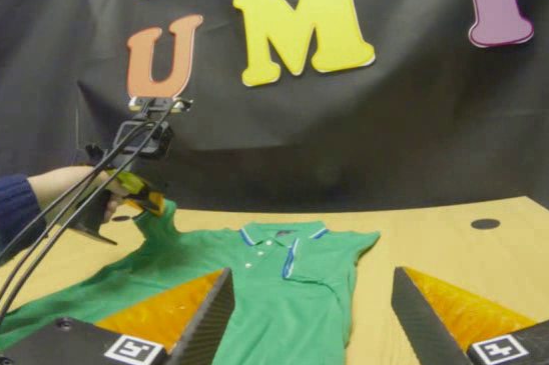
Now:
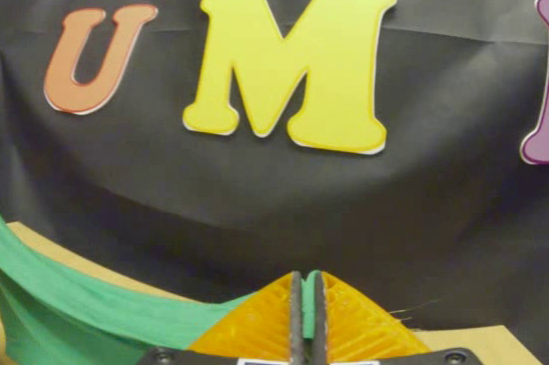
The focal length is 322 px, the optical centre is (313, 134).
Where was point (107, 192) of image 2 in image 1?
[198, 147]
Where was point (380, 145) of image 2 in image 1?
[372, 57]
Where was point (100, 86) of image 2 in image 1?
[176, 78]
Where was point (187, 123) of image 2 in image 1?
[246, 82]
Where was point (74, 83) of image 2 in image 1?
[154, 83]
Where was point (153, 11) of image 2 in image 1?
[199, 17]
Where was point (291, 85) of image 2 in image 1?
[307, 37]
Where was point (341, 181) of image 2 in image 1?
[356, 89]
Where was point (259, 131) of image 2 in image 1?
[295, 71]
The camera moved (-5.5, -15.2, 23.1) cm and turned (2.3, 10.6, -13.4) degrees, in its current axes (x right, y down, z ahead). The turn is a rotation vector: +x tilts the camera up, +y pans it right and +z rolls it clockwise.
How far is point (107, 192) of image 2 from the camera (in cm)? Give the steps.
Same point in image 1: (198, 147)
Lens distortion: too large to triangulate
Depth by eye ≈ 54.3 cm
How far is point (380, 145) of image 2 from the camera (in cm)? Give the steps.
Same point in image 1: (372, 57)
Lens distortion: too large to triangulate
Depth by eye ≈ 45.3 cm
